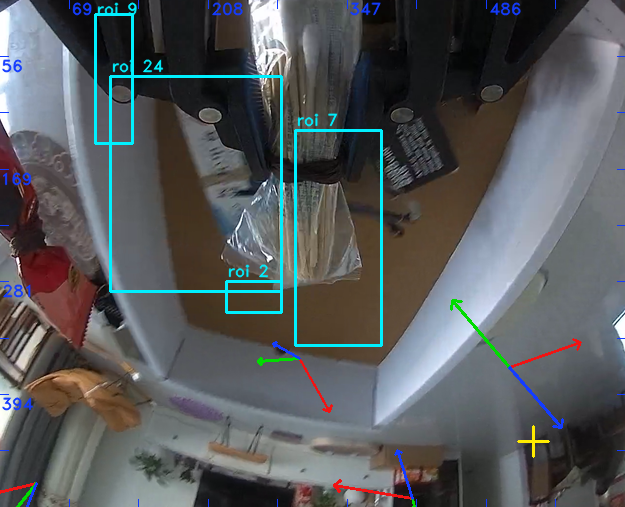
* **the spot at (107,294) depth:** 16.1 inches
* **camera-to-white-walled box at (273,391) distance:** 15.3 inches
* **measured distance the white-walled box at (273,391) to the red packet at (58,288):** 14.5 inches
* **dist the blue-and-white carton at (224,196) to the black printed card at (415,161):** 6.5 inches
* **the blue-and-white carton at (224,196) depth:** 10.2 inches
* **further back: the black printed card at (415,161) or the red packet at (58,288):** the red packet
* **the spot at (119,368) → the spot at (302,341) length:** 91.5 inches
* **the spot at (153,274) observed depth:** 11.8 inches
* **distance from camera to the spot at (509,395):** 68.0 inches
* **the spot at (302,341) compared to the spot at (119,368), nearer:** the spot at (302,341)
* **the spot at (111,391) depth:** 63.1 inches
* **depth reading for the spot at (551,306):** 45.4 inches
